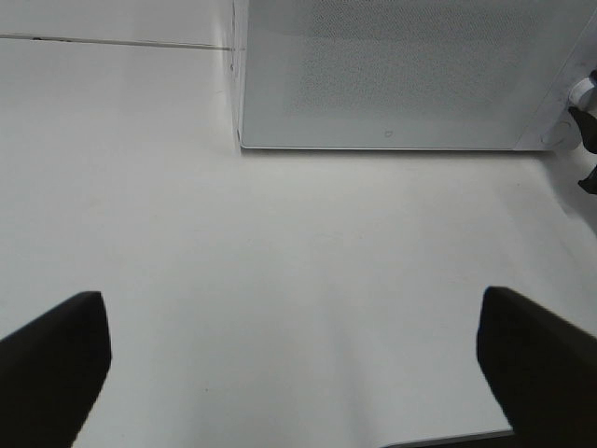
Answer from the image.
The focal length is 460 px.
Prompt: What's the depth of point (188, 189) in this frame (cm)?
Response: 48.4cm

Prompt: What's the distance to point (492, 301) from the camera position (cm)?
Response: 11.5cm

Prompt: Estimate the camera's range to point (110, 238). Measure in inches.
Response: 17.0in

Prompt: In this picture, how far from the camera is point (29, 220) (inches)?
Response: 17.2in

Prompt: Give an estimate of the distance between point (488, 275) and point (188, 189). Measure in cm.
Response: 31.3cm

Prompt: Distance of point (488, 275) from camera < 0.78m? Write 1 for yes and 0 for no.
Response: 1

